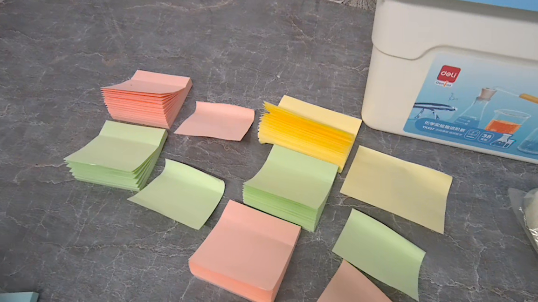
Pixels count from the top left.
Operator: What distance separates the green page at (369, 245) from the camera?
Robot: approximately 30.2 cm
Operator: I'd like to know the width of the green page at (369, 245).
Robot: approximately 4.7 cm
